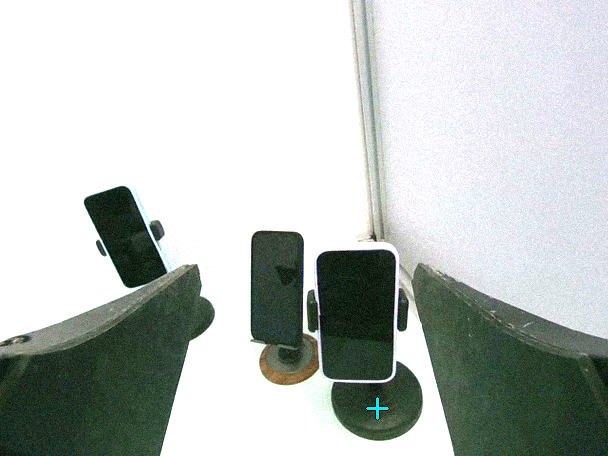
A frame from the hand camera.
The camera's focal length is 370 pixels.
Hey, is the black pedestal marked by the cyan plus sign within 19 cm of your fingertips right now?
No.
